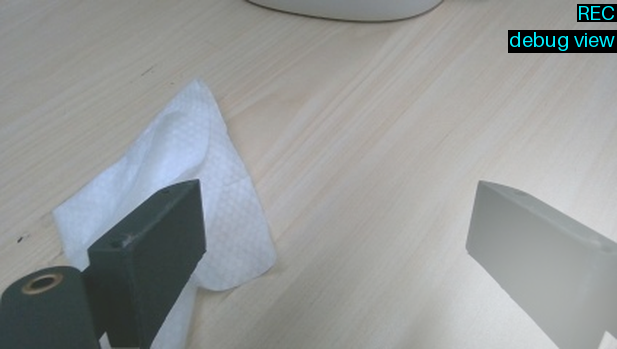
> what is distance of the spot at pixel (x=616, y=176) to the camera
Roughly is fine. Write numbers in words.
One hundred thirty-seven millimetres
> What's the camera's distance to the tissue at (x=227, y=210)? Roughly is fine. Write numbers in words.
One hundred thirty-eight millimetres
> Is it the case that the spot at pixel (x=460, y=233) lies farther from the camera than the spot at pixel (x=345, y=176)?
No
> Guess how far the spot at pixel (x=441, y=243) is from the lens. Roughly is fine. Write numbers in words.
One hundred twenty-nine millimetres
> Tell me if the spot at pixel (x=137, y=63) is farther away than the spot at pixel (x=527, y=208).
Yes
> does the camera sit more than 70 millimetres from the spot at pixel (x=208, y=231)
Yes
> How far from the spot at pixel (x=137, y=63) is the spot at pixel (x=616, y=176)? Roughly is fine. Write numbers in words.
Two hundred seventy-six millimetres
